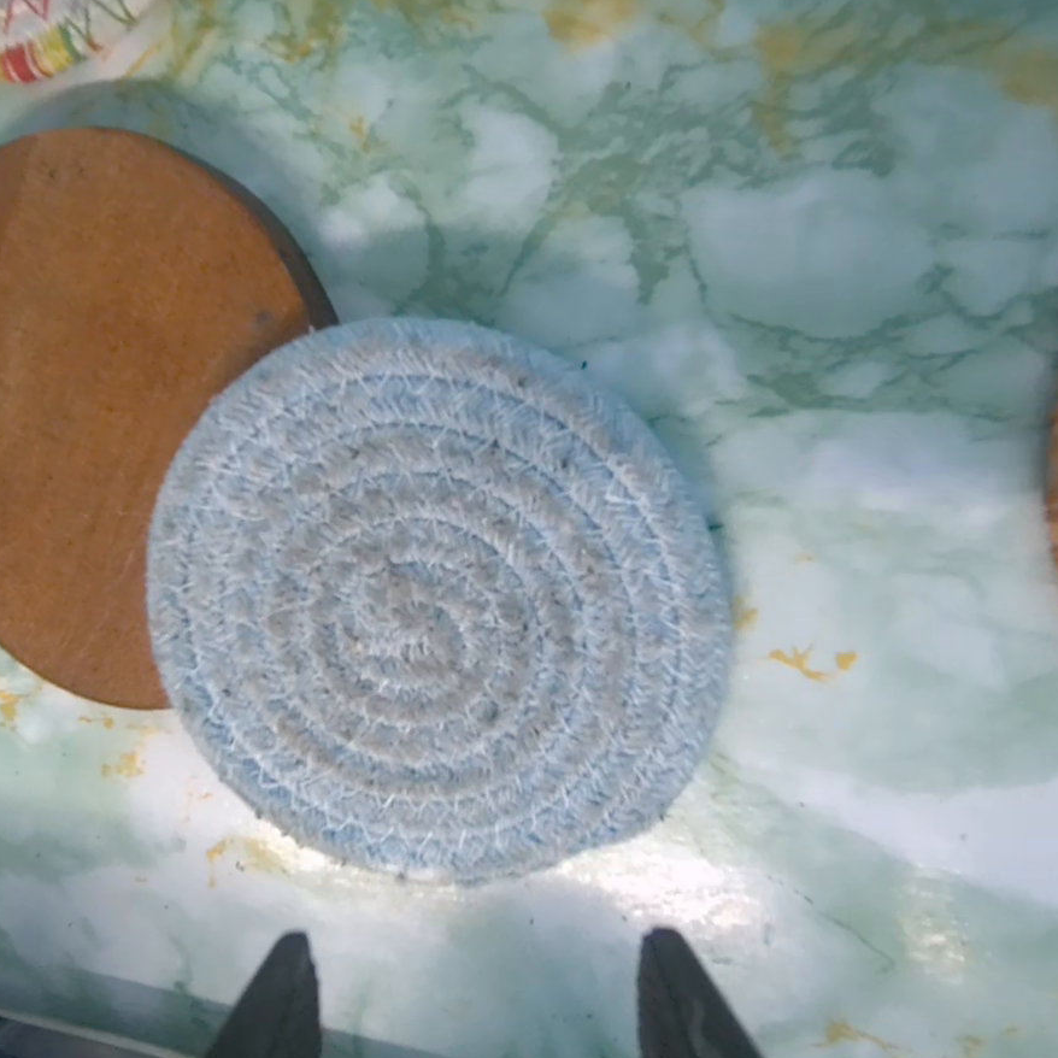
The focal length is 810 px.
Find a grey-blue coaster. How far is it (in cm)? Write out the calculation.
Pixel: (438, 601)
Edges: (147, 574), (729, 626)
Span in pixels = sqrt((729 - 147)**2 + (626 - 574)**2) = 584 px
Physical span ~ 10.6 cm
Distance = focal length * physical span / span in pixels = 810 * 10.6 / 584 = 14.7 cm
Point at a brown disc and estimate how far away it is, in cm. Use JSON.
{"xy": [100, 280], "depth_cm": 15.5}
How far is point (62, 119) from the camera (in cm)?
16.2
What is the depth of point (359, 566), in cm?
14.8
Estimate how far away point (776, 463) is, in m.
0.14
